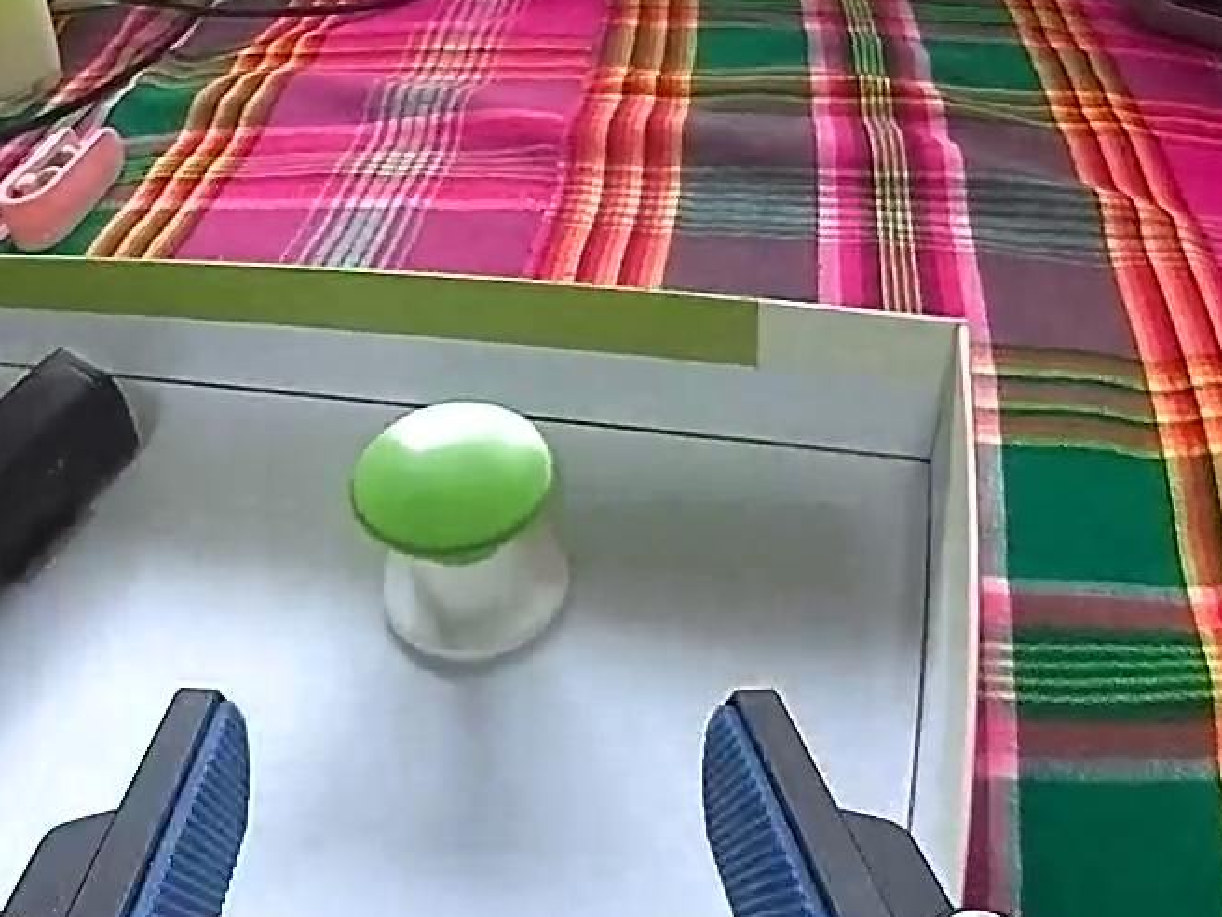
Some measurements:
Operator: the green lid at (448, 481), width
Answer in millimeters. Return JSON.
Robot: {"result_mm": 33}
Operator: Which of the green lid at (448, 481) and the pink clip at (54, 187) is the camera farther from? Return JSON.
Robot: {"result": "pink clip"}
